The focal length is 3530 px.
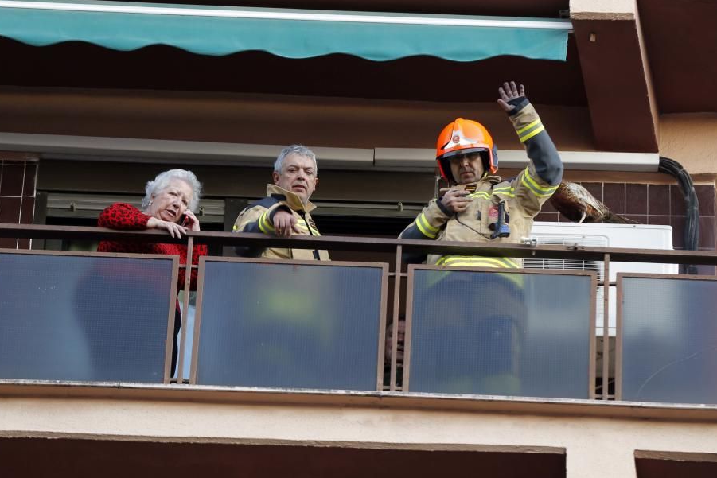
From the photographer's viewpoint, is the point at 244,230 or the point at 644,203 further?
the point at 644,203

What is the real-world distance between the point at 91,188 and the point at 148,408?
6281mm

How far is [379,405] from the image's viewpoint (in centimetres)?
1877

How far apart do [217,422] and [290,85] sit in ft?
21.1

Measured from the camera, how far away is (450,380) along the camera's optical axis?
18877mm

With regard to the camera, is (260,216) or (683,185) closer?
(260,216)

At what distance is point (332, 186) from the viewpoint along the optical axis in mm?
24921

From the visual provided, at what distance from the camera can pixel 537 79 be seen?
79.7ft

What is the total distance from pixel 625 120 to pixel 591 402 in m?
5.60

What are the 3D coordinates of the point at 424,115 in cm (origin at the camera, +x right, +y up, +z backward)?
(47, 88, -2506)

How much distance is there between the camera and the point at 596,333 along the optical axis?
20.7 metres

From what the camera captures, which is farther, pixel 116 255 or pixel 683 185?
pixel 683 185

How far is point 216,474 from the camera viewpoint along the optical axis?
63.6 ft

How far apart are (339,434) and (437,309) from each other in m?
0.92

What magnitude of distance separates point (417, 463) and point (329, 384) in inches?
25.0

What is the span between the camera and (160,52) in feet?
78.9

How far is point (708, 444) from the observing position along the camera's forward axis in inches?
731

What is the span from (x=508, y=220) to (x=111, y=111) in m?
6.00

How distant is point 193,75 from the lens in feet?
80.9

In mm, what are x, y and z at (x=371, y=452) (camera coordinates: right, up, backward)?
(68, -1140, -18783)

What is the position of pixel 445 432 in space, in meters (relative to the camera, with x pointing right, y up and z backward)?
(0.46, -1.02, -18.66)
